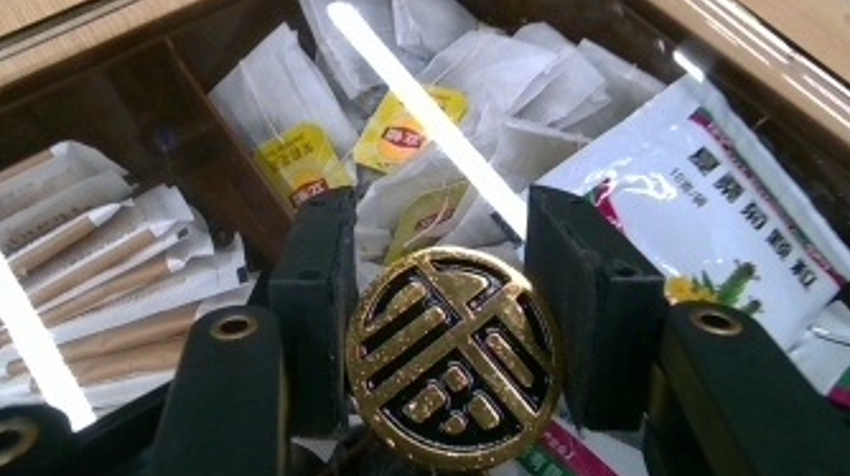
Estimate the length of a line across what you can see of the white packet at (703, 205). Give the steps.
Physical span ≈ 6.5 cm
Edges: (618, 127), (819, 311)
Span in the image = √((819 − 618)² + (311 − 127)²) = 273 px
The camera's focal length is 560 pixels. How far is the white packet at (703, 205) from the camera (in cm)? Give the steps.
Depth = focal length × physical span / span in the image = 560 × 6.5 / 273 = 13.3 cm
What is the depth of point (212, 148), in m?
0.199
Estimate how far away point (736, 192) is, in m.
0.143
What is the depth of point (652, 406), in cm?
7.2
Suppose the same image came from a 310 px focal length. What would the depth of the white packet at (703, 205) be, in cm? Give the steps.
Depth = focal length × physical span / span in the image = 310 × 6.5 / 273 = 7.4 cm
